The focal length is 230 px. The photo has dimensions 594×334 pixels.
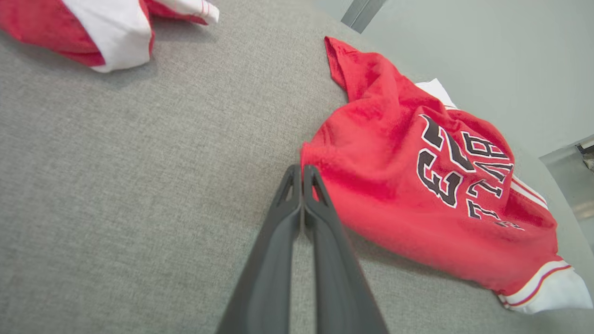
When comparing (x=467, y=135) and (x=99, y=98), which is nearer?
(x=99, y=98)

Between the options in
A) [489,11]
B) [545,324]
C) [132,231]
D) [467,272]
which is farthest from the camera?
[489,11]

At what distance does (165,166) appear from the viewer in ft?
0.490

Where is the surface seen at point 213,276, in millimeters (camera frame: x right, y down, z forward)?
(-50, 66, 140)

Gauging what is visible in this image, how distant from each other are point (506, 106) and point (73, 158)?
110.0 centimetres

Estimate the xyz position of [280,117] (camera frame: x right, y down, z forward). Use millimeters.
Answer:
(-14, -44, 204)

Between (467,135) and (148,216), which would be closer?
(148,216)

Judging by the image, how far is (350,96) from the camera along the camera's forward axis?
0.253 meters

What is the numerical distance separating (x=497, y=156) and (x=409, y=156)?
164mm

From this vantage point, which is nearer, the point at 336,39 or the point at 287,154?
the point at 287,154

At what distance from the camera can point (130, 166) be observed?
0.141m

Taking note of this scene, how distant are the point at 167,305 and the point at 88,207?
0.070 meters

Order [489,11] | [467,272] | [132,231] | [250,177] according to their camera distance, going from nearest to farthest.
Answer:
[132,231] → [250,177] → [467,272] → [489,11]

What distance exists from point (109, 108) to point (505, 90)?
1.024 m

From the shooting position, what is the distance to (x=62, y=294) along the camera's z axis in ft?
0.356

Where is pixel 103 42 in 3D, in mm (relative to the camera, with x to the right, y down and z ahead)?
(-114, -74, 127)

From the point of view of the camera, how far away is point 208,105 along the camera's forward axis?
7.03 inches

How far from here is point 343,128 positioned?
20.0cm

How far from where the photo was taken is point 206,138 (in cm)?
16.8

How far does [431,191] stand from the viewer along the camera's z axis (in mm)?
222

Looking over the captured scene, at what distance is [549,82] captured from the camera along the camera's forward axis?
675mm

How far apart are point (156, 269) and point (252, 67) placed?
18.0 centimetres

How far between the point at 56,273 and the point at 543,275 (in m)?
0.413
